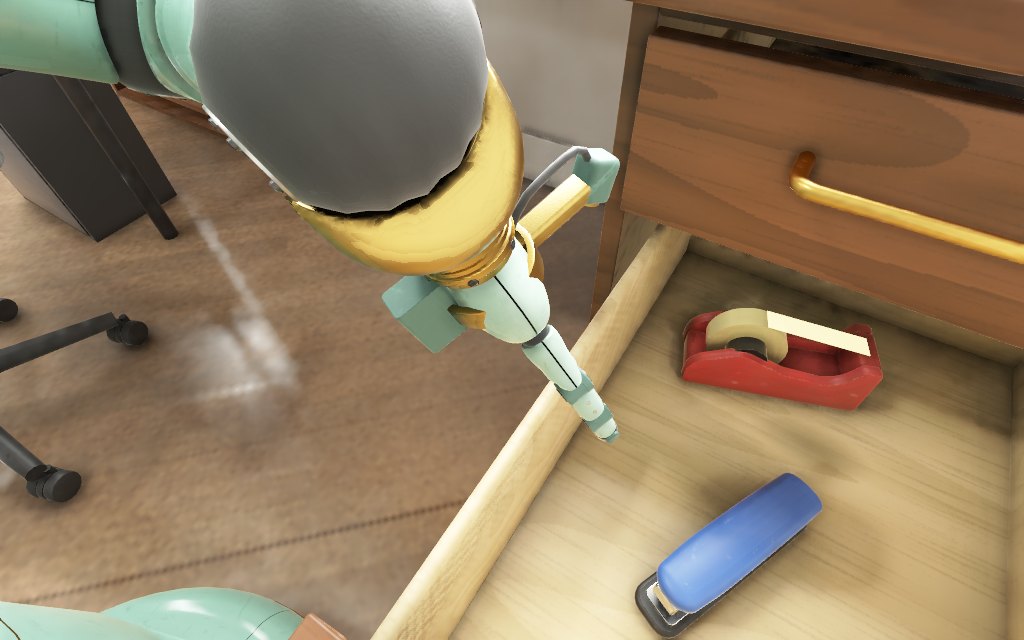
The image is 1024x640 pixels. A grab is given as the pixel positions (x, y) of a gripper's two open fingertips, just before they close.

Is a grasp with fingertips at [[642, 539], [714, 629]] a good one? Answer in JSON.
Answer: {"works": false, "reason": "off_balance"}

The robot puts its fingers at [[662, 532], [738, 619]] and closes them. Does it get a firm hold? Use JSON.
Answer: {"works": true}

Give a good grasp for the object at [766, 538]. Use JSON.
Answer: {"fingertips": [[703, 510], [768, 583]]}

